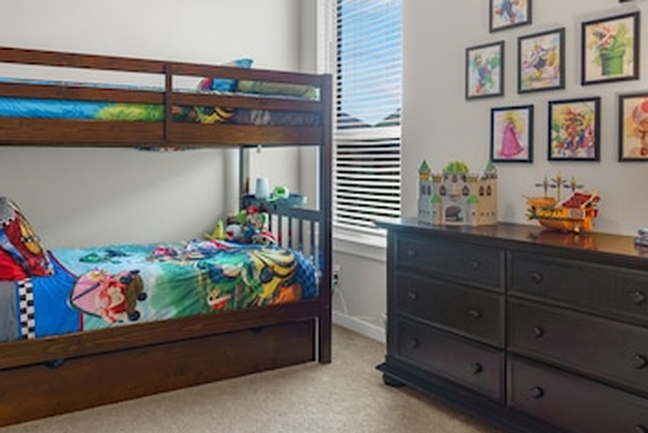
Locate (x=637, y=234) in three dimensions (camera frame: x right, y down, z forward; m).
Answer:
(1.18, 0.06, 2.42)

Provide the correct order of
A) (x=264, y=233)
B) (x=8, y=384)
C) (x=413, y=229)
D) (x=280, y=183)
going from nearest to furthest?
(x=8, y=384), (x=413, y=229), (x=264, y=233), (x=280, y=183)

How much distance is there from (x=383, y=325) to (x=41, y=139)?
7.99ft

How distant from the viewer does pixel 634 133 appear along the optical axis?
2.59 meters

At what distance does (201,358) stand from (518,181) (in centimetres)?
185

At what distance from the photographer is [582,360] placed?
2.33 metres

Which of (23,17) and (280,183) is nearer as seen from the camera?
(23,17)

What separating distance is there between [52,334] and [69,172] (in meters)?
1.38

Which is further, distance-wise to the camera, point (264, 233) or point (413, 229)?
point (264, 233)

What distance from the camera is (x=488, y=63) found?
3.15 meters

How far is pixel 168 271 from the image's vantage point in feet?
9.32

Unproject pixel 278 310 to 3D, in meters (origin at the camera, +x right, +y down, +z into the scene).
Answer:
(-0.26, 0.51, 3.21)

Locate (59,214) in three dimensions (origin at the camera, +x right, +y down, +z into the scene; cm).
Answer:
(-170, -1, 351)

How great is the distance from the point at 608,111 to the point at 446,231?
0.87 metres

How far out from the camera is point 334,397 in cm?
296

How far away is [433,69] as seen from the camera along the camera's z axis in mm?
3455

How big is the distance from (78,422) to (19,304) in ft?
1.91

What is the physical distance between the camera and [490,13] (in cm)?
313

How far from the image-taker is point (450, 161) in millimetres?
3409

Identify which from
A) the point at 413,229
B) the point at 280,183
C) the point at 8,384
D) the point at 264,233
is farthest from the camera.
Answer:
the point at 280,183

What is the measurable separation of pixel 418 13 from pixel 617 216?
163cm

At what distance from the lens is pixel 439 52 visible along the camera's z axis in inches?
134

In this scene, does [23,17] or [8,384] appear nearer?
[8,384]
